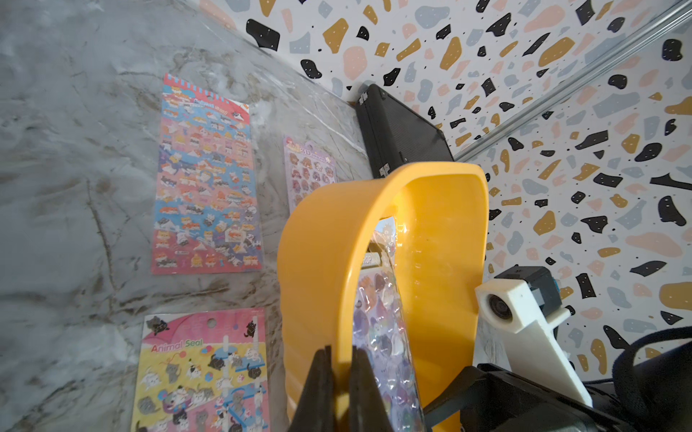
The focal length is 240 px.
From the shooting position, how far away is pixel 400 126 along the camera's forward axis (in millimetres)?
490

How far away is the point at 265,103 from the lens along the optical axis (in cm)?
35.4

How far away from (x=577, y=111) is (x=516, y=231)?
315mm

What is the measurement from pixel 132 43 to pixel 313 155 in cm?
22.8

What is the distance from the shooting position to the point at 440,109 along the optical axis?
634mm

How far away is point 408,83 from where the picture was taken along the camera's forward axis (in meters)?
0.548

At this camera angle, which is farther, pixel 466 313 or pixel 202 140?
pixel 202 140

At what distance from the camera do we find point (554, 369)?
161 millimetres

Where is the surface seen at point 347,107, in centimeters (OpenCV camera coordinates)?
(1.2, -23.2, 50.9)

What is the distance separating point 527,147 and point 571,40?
0.762 feet

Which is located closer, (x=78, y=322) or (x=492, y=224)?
(x=78, y=322)

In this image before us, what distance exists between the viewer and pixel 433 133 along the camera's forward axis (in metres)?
0.615

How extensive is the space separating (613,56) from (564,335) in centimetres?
62.2

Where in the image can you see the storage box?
(322, 243)

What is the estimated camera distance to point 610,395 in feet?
0.585

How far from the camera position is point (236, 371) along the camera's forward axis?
8.16 inches

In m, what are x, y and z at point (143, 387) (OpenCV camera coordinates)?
(-0.139, 0.106, 0.169)

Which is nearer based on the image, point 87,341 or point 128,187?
point 87,341
